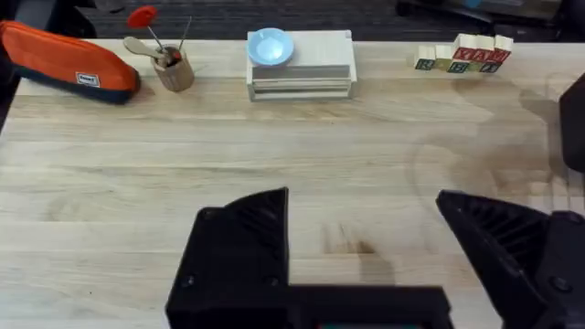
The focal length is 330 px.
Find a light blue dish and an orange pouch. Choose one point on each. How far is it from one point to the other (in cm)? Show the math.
Light blue dish: pixel (271, 46), depth ≈ 57.0 cm
Orange pouch: pixel (69, 63), depth ≈ 55.1 cm
Offset in the image plane ≈ 33.4 cm
Depth offset = 57.0 - 55.1 = 1.9 cm
Straight-line distance = √(offset in the image plane² + depth offset²) = √(33.4² + 1.9²) = 33.5 cm
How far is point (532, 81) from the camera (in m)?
0.62
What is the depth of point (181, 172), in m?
0.55
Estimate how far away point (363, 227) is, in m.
0.51
